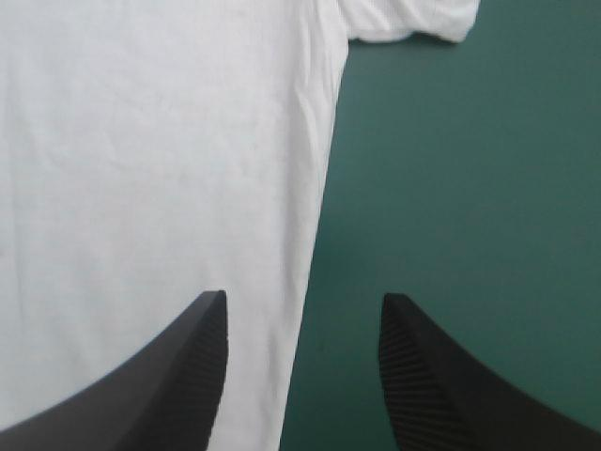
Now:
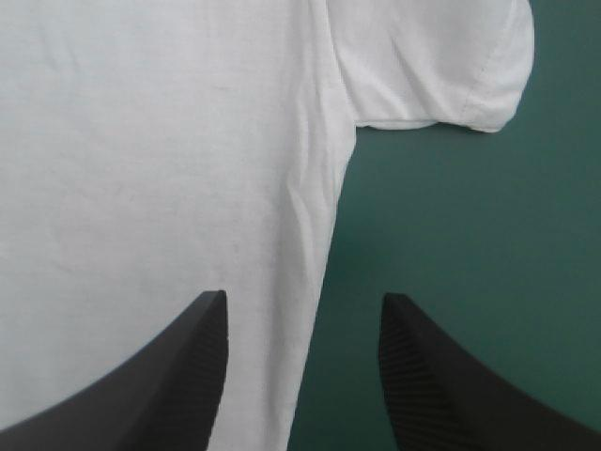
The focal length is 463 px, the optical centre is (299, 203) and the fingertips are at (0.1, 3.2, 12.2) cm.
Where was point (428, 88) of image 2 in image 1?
[403, 1]
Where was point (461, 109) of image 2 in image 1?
[430, 17]
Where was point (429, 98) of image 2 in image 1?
[404, 9]
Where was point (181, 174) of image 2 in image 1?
[208, 85]
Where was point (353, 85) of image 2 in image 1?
[344, 1]
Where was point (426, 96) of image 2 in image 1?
[402, 7]
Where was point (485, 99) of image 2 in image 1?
[449, 6]
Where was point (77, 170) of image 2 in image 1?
[126, 84]
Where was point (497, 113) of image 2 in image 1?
[459, 20]
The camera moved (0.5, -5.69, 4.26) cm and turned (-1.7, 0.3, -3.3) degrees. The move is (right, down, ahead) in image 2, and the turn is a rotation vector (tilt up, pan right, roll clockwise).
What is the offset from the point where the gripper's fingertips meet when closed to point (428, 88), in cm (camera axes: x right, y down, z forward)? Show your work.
Same point in image 1: (403, 1)
Lens distortion: small
Corrected for the turn = (403, 1) rotated by (1.7, -0.3, 3.3) degrees = (414, -9)
Parallax in y = -9 - 88 = -97 px
Pixels from centre = -9 - 203 = -212 px
Depth = (focal length * move down - pixels from centre * move ahead) / parallax = (463 * (-5.69) - (-212) * 4.26) / (-97) = (-2634.47 - (-903.12)) / (-97) = -1731.35 / (-97) = 17.8 cm
Right of the camera = (x - centre x) * depth / focal length = (428 - 299) * 17.8 / 463 = 5.0 cm
Down from the camera = (y - centre y) * depth / focal length = (88 - 203) * 17.8 / 463 = -4.4 cm
From the fingertips = (right, down, depth) - fingertips = (5.0, -4.4, 17.8) - (0.1, 3.2, 12.2) = (4.9, -7.6, 5.6) cm
If I closed now, would that point be between the fingertips? no
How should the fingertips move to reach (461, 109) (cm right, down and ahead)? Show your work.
Same point in image 1: (430, 17)
Lens distortion: small
Corrected for the turn = (430, 17) rotated by (1.7, -0.3, 3.3) degrees = (440, 9)
Parallax in y = 9 - 109 = -100 px
Pixels from centre = 9 - 203 = -194 px
Depth = (focal length * move down - pixels from centre * move ahead) / parallax = (463 * (-5.69) - (-194) * 4.26) / (-100) = (-2634.47 - (-826.44)) / (-100) = -1808.03 / (-100) = 18.1 cm
Right of the camera = (x - centre x) * depth / focal length = (461 - 299) * 18.1 / 463 = 6.3 cm
Down from the camera = (y - centre y) * depth / focal length = (109 - 203) * 18.1 / 463 = -3.7 cm
From the fingertips = (right, down, depth) - fingertips = (6.3, -3.7, 18.1) - (0.1, 3.2, 12.2) = (6.2, -6.9, 5.9) cm
If I closed now, would that point be between the fingertips? no
